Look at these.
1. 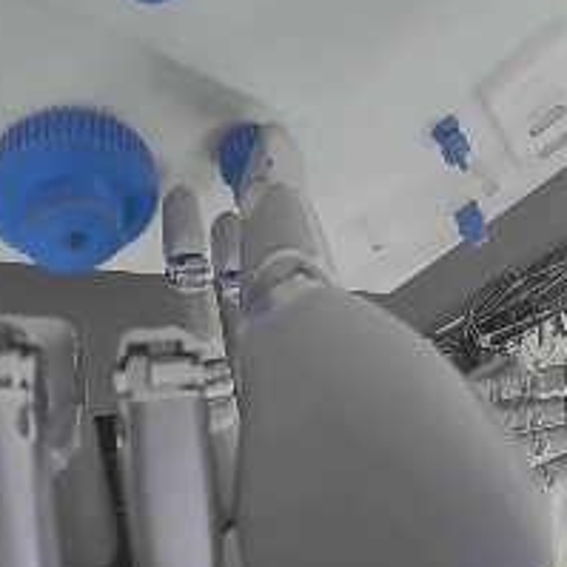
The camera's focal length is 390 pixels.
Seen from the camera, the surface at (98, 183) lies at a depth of 0.115 metres.
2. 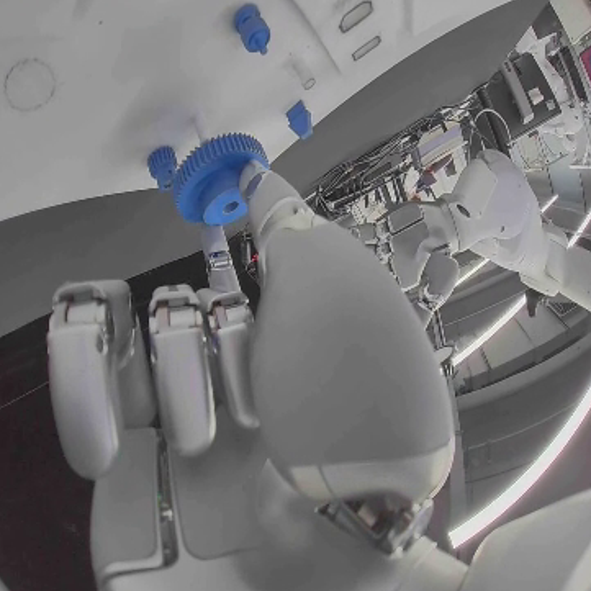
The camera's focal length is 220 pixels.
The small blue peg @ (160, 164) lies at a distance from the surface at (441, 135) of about 0.903 metres.
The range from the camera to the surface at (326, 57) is 0.123 metres.
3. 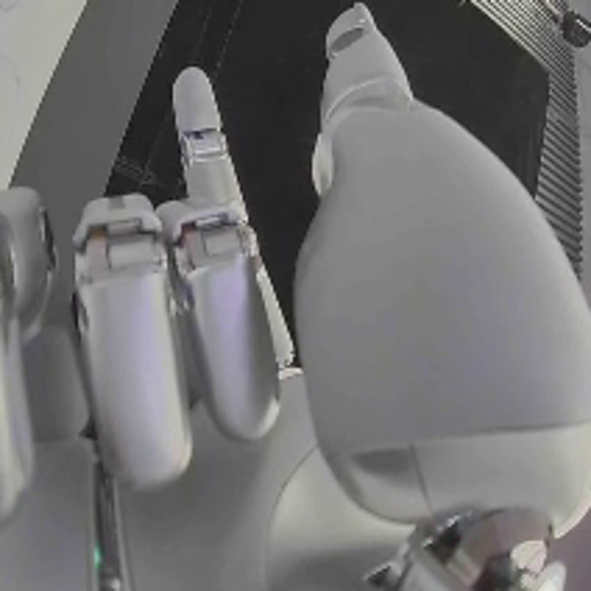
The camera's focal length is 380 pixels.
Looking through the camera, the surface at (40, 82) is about 0.192 metres away.
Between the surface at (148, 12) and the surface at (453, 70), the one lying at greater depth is the surface at (453, 70).
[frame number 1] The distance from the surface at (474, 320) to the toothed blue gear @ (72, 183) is 0.697 metres.
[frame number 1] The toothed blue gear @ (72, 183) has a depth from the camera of 0.110 metres.
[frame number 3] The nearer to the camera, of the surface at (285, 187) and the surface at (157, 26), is the surface at (157, 26).
